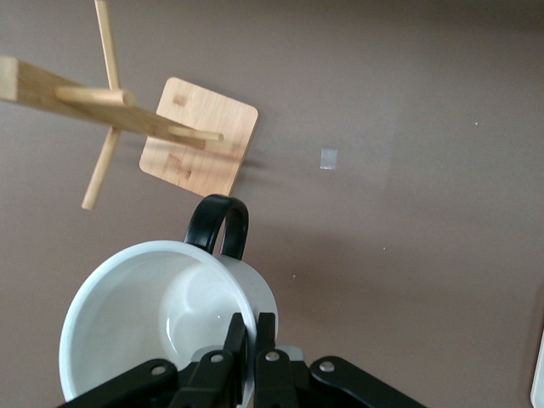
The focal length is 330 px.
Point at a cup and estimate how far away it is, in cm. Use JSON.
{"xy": [163, 299], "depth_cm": 19.9}
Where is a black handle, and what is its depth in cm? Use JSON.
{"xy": [218, 207], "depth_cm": 17.6}
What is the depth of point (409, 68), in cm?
47.5
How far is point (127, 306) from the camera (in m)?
0.183
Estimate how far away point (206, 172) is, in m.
0.518
